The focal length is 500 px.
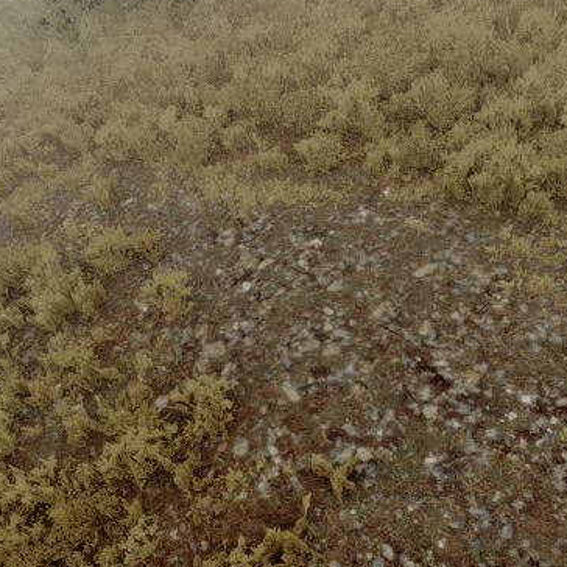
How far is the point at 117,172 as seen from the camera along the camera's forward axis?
8.73m

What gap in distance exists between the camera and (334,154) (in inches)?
288

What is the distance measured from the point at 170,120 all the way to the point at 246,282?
13.2ft

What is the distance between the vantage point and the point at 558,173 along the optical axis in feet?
19.8

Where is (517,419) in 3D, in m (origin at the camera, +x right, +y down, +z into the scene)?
(2.03, 1.22, 4.44)

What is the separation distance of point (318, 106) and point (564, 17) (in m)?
4.05

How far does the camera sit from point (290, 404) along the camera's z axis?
4942 millimetres

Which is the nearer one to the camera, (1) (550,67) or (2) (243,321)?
(2) (243,321)

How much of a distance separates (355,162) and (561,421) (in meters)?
4.44

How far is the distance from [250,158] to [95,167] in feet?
9.69

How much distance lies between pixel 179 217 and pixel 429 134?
3.65 m

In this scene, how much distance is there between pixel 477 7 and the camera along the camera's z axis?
9000 millimetres

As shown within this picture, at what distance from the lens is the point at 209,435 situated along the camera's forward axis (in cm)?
486

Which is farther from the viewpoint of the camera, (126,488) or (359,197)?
(359,197)

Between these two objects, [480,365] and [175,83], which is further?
[175,83]

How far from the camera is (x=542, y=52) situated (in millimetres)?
7767

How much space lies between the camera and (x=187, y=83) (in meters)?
9.98

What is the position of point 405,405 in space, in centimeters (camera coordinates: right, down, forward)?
(114, 118, 471)

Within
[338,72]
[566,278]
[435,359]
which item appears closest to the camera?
[435,359]

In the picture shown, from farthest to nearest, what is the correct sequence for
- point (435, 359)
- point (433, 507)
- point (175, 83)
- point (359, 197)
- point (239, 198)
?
point (175, 83) > point (239, 198) > point (359, 197) > point (435, 359) > point (433, 507)

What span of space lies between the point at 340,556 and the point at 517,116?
5804 millimetres

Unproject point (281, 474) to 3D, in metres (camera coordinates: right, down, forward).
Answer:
(-0.03, 1.79, 4.44)

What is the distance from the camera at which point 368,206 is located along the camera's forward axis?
22.2ft
